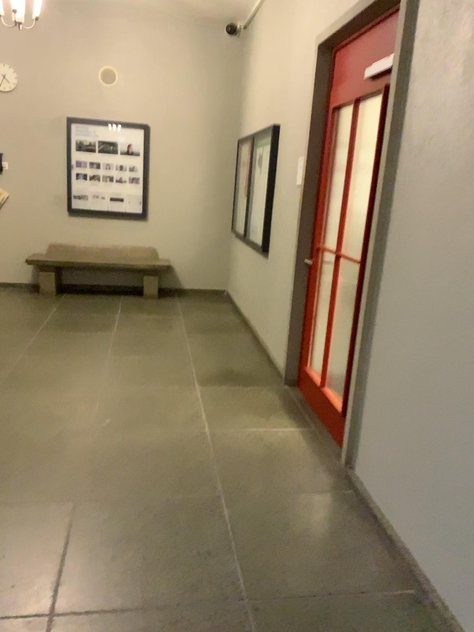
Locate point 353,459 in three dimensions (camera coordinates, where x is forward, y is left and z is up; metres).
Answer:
(2.79, -0.62, -0.80)

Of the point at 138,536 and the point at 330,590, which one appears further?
the point at 138,536

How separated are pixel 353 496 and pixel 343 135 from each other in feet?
6.96

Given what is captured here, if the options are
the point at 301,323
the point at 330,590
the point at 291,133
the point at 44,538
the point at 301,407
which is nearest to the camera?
the point at 330,590

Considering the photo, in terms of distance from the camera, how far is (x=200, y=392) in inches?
150

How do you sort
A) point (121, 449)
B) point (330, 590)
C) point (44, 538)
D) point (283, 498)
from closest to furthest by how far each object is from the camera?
point (330, 590) < point (44, 538) < point (283, 498) < point (121, 449)

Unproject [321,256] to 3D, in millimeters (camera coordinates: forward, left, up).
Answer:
(3604, -584, 360)

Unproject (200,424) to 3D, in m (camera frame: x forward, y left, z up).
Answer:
(3.30, 0.23, -0.73)

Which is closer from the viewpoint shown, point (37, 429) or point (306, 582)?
point (306, 582)

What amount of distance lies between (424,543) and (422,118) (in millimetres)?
1710

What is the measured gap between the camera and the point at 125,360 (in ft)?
14.1

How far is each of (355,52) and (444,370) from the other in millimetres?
2126

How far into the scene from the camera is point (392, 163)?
2.39 meters

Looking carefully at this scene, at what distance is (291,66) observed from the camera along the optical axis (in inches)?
168

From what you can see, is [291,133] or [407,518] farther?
[291,133]

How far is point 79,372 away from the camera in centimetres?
396

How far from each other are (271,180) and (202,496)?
309cm

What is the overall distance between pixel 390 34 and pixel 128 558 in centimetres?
274

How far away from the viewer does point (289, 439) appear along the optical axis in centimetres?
317

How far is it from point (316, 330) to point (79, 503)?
6.42 ft

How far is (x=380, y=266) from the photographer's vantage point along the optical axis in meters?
2.50

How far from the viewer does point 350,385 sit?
2771 millimetres

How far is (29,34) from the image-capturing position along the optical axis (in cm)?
452
